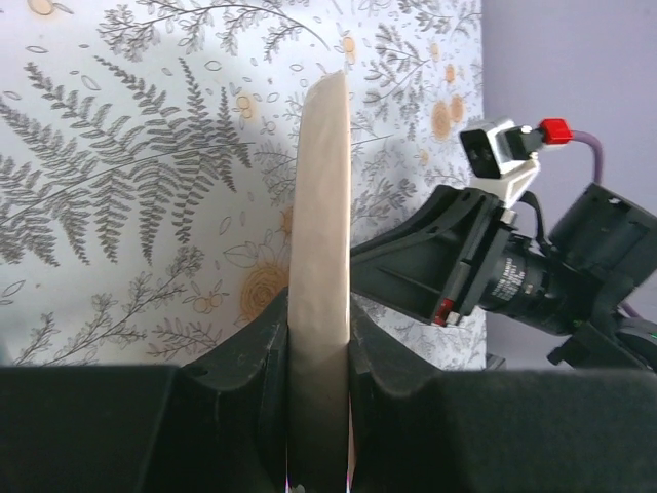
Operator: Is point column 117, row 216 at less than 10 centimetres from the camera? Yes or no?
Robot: No.
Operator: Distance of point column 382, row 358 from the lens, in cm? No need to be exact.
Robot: About 8 centimetres.
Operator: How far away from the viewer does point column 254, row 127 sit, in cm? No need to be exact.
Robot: About 25 centimetres.
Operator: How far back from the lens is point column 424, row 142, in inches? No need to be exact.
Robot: About 16 inches.
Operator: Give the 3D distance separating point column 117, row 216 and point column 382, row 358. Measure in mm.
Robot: About 166 millimetres.
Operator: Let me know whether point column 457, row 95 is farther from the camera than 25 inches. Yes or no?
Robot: No.
